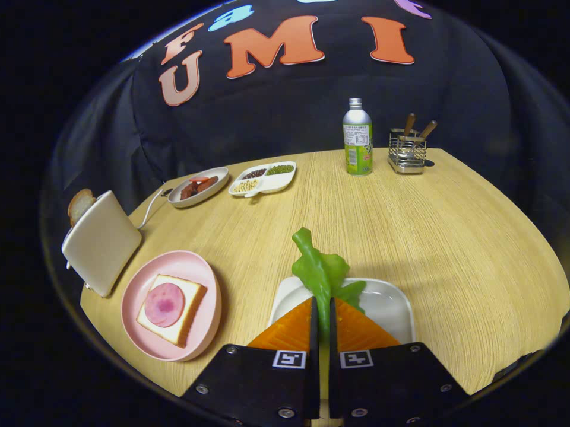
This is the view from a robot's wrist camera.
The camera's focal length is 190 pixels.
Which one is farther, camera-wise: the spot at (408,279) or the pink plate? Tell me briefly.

I'd go with the pink plate.

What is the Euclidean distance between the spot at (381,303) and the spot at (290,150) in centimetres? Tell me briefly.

Best guess: 68.2 cm.

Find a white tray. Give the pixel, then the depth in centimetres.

(390,305), 14.9 cm

